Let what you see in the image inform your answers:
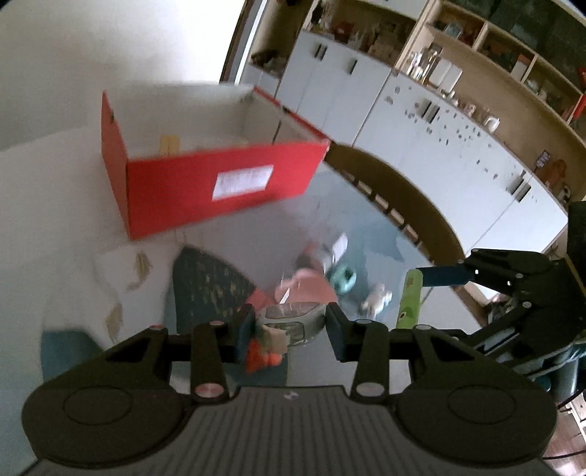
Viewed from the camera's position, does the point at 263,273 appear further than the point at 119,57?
No

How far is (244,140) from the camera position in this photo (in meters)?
0.487

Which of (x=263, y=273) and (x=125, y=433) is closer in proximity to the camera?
(x=125, y=433)

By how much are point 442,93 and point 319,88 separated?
100.6cm

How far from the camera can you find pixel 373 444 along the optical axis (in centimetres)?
4.0

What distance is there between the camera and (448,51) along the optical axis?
1.423m

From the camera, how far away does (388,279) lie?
14.47 inches

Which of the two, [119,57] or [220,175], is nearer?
[220,175]

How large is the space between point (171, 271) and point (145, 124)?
25.5 cm

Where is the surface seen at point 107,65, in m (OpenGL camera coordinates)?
(-0.685, 0.667, -0.693)

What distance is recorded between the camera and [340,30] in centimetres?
189.9

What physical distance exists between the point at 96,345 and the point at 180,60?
1.161 m

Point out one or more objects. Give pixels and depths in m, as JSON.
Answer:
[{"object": "grey-blue tape dispenser", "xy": [290, 320], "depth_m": 0.127}]

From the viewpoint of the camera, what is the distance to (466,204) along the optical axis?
154.1cm

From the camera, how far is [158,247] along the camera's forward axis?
0.274m

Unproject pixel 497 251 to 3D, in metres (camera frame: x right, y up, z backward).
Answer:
(0.196, -0.008, -0.204)

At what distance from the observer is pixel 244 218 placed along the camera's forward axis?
0.350 metres

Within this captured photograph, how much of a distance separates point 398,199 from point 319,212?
0.866 ft
